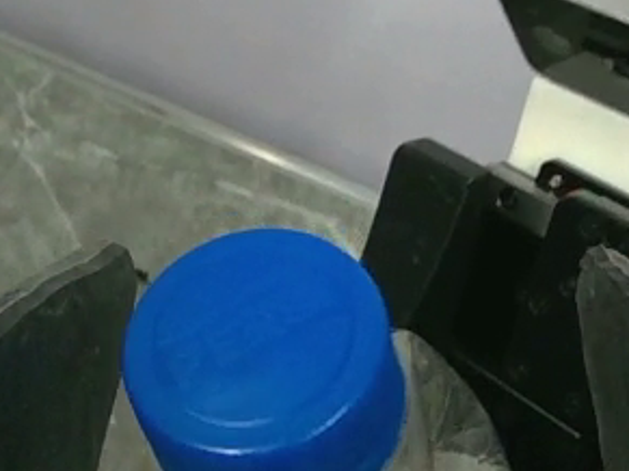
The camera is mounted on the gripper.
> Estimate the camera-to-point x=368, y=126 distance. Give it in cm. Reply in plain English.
Close to 78.6 centimetres.
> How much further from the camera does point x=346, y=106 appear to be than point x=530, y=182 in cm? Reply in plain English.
The gap is 56.9 centimetres.
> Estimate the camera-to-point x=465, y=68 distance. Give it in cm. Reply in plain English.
About 71.3 centimetres.
